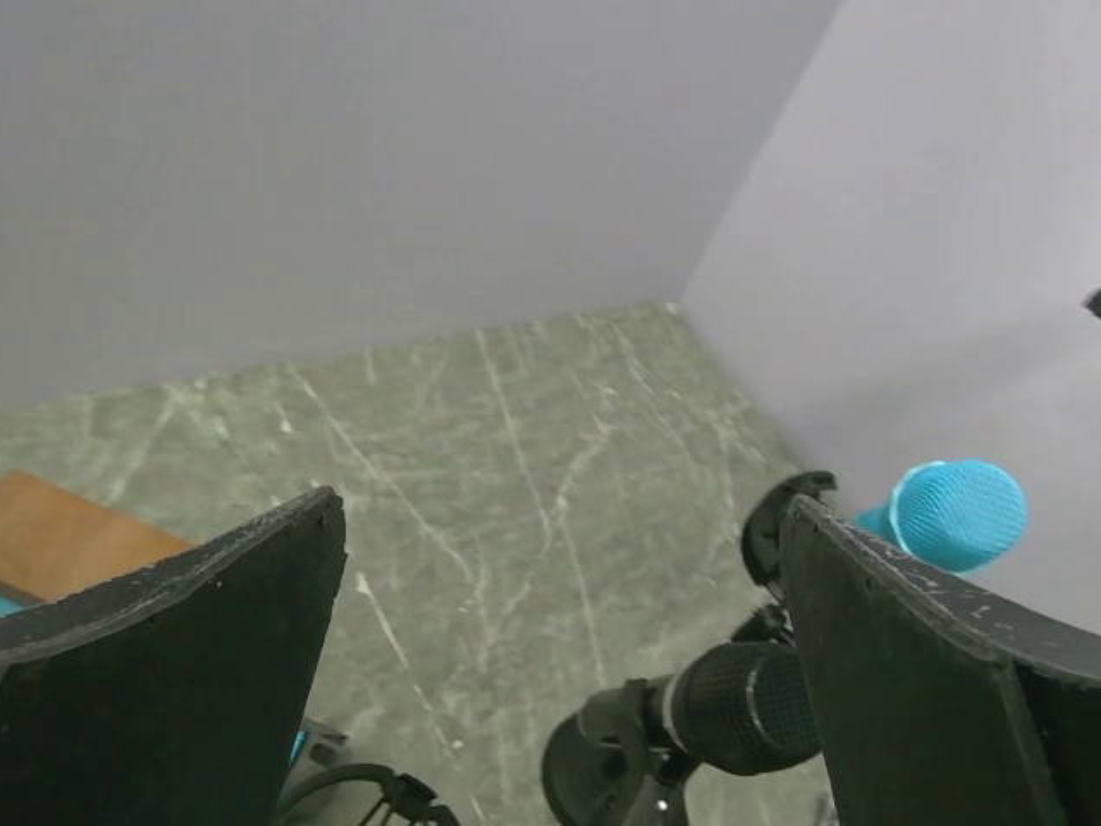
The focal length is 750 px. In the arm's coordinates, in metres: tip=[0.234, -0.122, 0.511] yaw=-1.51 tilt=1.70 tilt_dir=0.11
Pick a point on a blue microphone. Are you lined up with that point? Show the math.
Blue microphone: pixel (950, 517)
Spot straight below the gripper: below the picture
Offset right in the picture ~ 0.182 m
Offset up in the picture ~ 0.095 m
Picture right, in the arm's axes = (cos(yaw), sin(yaw)) = (cos(-1.51), sin(-1.51)) = (0.061, -0.998)
Picture up, in the arm's axes = (-sin(yaw), cos(yaw)) = (0.998, 0.061)
Move = offset right * picture right + offset up * picture up = 0.182 * (0.061, -0.998) + 0.095 * (0.998, 0.061) = (0.106, -0.176) m
Target = tip + move = (0.234, -0.122) + (0.106, -0.176) = (0.340, -0.298) m
Length of the move = sqrt(0.106**2 + (-0.176)**2) = 0.205 m
Lined up (within 0.02 m)? 0.205 >= 0.02, so no
